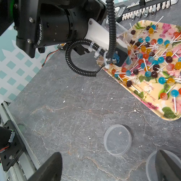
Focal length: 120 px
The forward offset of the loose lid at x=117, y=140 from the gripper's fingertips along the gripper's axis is 11.6 centimeters.
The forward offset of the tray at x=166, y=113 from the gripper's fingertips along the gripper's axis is 12.6 centimeters.
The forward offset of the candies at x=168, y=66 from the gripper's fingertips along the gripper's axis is 20.1 centimeters.
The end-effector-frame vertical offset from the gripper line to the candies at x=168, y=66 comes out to 1.7 centimeters up.
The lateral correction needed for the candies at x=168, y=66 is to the right.
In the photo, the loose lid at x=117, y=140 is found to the right of the gripper.
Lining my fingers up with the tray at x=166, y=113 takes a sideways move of 11.1 centimeters to the right.
